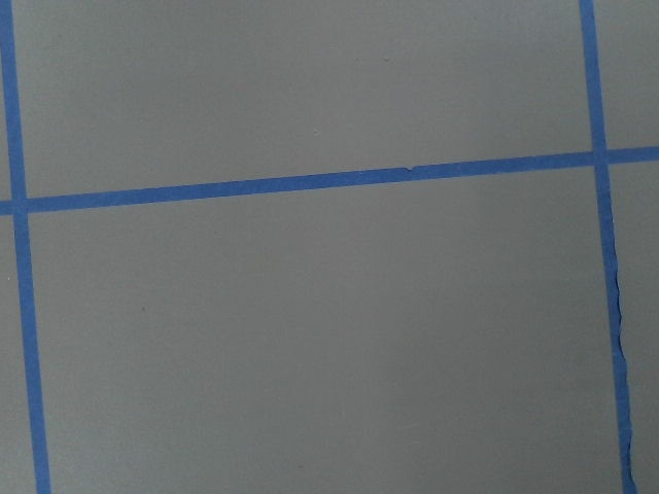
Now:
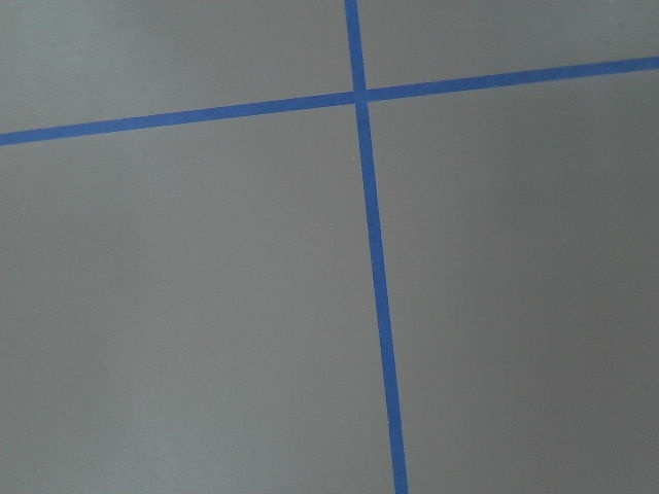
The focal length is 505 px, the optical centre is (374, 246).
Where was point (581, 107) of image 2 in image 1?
[265, 226]
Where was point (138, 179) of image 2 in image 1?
out of view
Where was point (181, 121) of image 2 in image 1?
out of view
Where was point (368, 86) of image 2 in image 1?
[28, 195]
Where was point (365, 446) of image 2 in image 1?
out of view
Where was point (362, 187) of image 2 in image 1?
[20, 311]
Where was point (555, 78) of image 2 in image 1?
[238, 193]
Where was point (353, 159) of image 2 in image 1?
[10, 278]
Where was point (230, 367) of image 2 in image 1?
out of view
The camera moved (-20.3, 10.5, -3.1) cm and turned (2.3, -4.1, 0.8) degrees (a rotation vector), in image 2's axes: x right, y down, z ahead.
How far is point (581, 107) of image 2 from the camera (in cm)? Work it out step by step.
Same point in image 1: (265, 226)
Lens distortion: small
Corrected for the turn = (265, 226) rotated by (-2.3, 4.1, -0.8) degrees = (302, 248)
Parallax in x = 302 - 581 = -279 px
Pixels from centre = 302 - 374 = -72 px
Depth = (focal length * move right - pixels from centre * move ahead) / parallax = (505 * (-20.3) - (-72) * (-3.1)) / (-279) = (-10251.5 - 223.2) / (-279) = -10474.7 / (-279) = 37.5 cm
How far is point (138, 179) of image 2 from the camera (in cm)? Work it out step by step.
Same point in image 1: out of view, so can't triangulate
Depth by eye: about 39.0 cm
